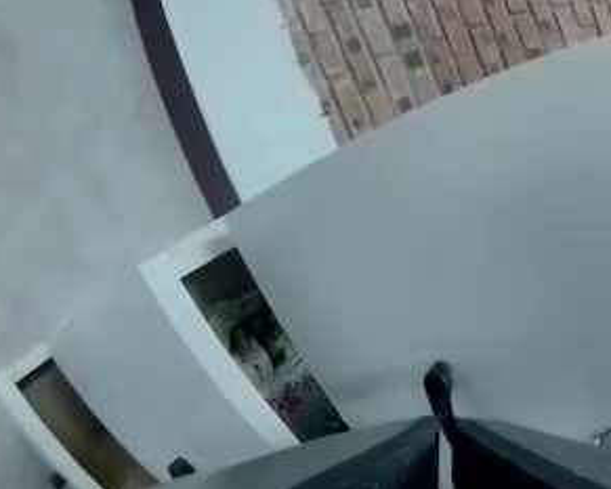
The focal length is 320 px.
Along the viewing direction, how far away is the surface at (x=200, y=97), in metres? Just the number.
0.810
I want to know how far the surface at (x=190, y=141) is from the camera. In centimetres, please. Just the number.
84.4
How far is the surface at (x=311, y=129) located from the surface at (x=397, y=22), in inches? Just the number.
13.2
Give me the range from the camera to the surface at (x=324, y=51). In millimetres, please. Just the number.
745
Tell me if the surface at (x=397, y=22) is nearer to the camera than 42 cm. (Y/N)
N
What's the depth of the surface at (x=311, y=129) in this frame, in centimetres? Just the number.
79.6
